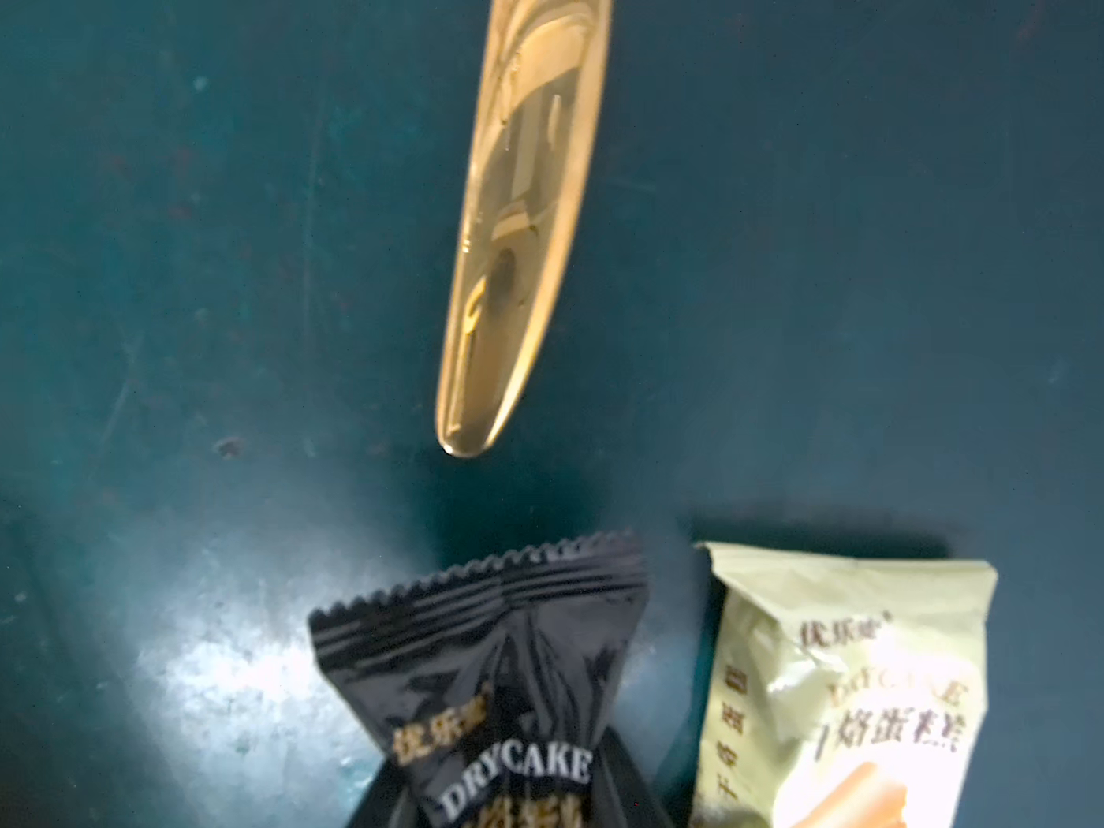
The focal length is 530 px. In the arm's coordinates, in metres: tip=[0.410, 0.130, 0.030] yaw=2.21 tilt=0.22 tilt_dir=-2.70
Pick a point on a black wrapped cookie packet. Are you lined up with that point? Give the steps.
Black wrapped cookie packet: pixel (485, 680)
Spot straight below the gripper: (513, 773)
Error right in the picture ≈ -0.005 m
Error up in the picture ≈ 0.026 m
Picture right, in the arm's axes = (cos(yaw), sin(yaw)) = (cos(2.21), sin(2.21)) = (-0.597, 0.803)
Picture up, in the arm's axes = (-sin(yaw), cos(yaw)) = (-0.803, -0.597)
Move = error right * picture right + error up * picture up = -0.005 * (-0.597, 0.803) + 0.026 * (-0.803, -0.597) = (-0.018, -0.020) m
Target = tip + move = (0.410, 0.130) + (-0.018, -0.020) = (0.392, 0.110) m
Length of the move = sqrt((-0.018)^2 + (-0.020)^2) = 0.027 m
Lined up (within 0.02 m)? 0.027 >= 0.02, so no
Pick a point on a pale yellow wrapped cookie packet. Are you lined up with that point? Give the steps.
Pale yellow wrapped cookie packet: pixel (845, 736)
Spot straight below the gripper: (513, 773)
Error right in the picture ≈ 0.060 m
Error up in the picture ≈ 0.005 m
Picture right, in the arm's axes = (cos(yaw), sin(yaw)) = (cos(2.21), sin(2.21)) = (-0.597, 0.803)
Picture up, in the arm's axes = (-sin(yaw), cos(yaw)) = (-0.803, -0.597)
Move = error right * picture right + error up * picture up = 0.060 * (-0.597, 0.803) + 0.005 * (-0.803, -0.597) = (-0.040, 0.045) m
Target = tip + move = (0.410, 0.130) + (-0.040, 0.045) = (0.370, 0.175) m
Length of the move = sqrt((-0.040)^2 + 0.045^2) = 0.060 m
Lined up (within 0.02 m)? 0.060 >= 0.02, so no
